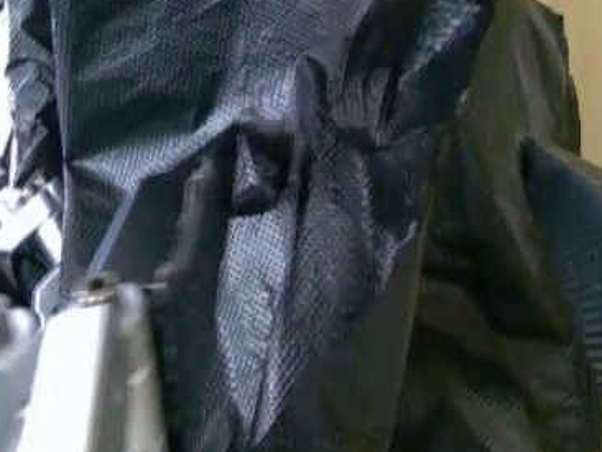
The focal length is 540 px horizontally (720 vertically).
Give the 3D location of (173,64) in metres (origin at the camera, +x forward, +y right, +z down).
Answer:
(0.112, -0.027, -0.026)

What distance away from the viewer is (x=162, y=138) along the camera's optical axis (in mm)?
113

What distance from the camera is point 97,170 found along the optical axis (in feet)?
0.377

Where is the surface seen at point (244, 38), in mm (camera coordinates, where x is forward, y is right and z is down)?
(111, -12, -30)

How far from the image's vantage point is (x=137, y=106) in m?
0.112

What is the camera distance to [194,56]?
0.369 feet

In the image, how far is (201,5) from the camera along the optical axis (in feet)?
0.362

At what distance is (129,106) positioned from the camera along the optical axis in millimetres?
112

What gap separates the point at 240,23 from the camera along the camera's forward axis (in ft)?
0.364

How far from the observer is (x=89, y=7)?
0.347ft

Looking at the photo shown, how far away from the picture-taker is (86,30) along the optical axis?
0.107 meters
